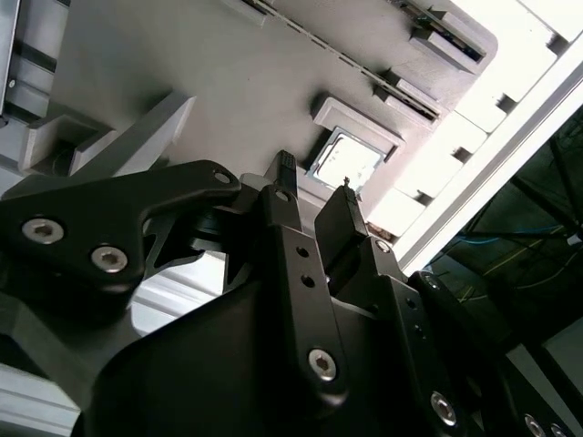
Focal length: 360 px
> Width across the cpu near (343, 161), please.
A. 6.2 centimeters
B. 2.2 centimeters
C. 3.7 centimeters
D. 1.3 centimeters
C. 3.7 centimeters
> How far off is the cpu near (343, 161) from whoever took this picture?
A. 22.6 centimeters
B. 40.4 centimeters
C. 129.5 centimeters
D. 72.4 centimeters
A. 22.6 centimeters
